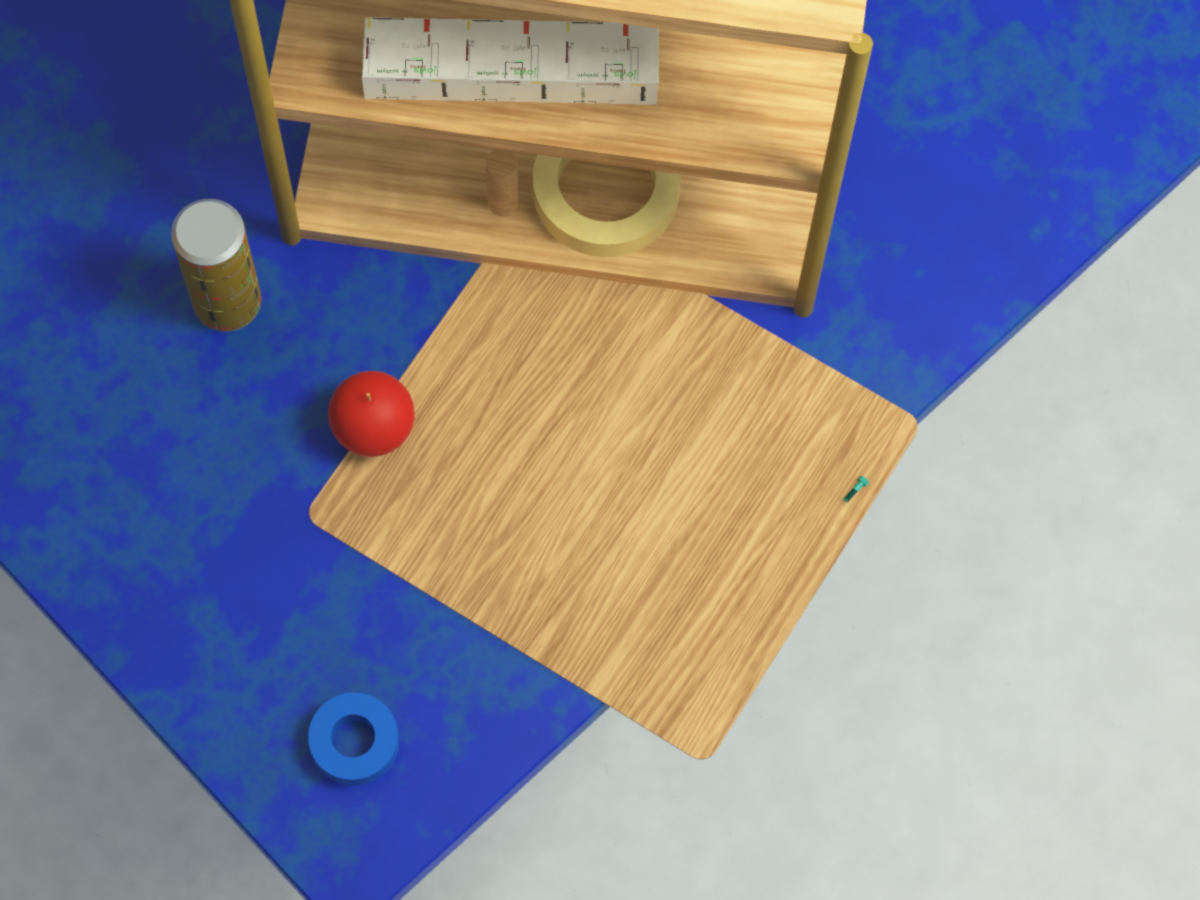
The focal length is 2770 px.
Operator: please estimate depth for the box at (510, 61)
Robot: 1.93 m
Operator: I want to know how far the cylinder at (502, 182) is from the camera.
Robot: 2.09 m
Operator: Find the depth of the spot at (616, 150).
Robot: 1.94 m
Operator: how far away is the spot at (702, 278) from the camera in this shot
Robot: 2.13 m
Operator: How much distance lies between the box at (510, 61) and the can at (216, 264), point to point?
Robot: 0.27 m
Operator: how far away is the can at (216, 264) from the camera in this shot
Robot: 2.01 m
